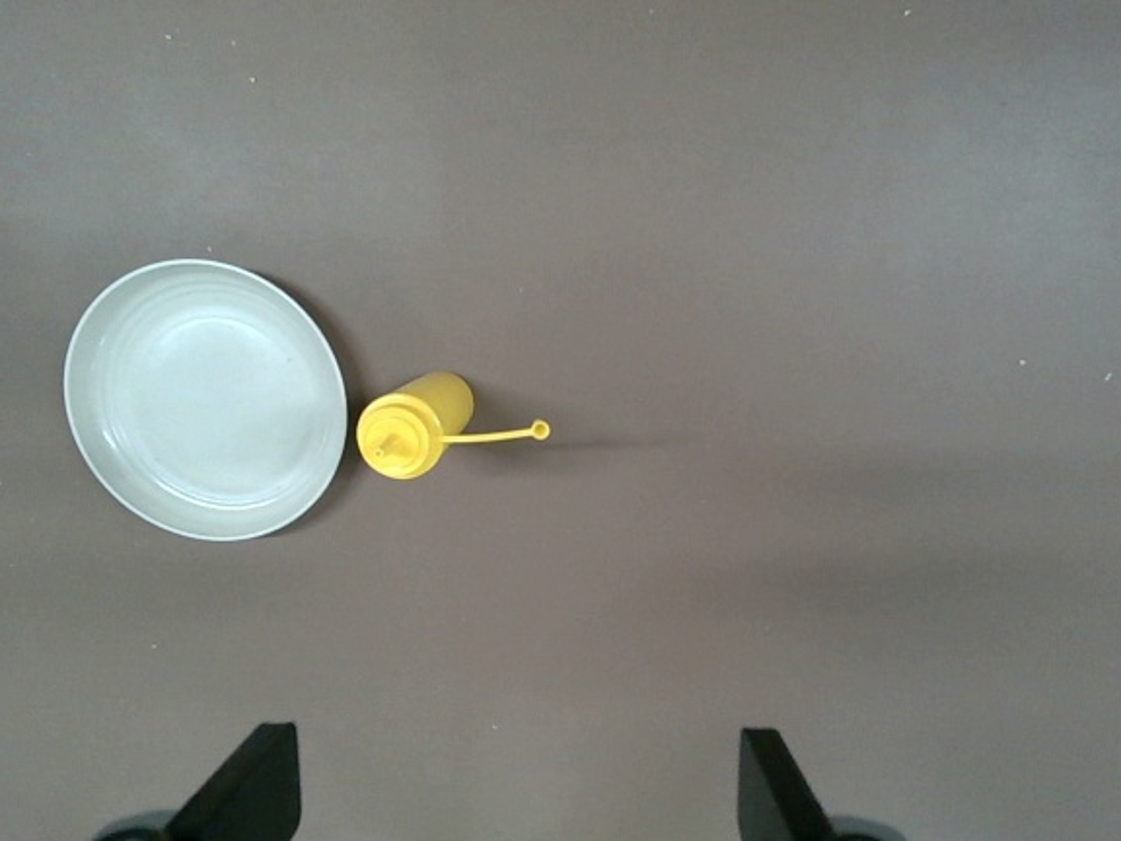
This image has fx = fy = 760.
1. Does the beige plate @ x=205, y=398 surpass 10 centimetres in width?
yep
2. Which object has the greater depth, the yellow squeeze bottle @ x=415, y=425 or the beige plate @ x=205, y=398?
the beige plate
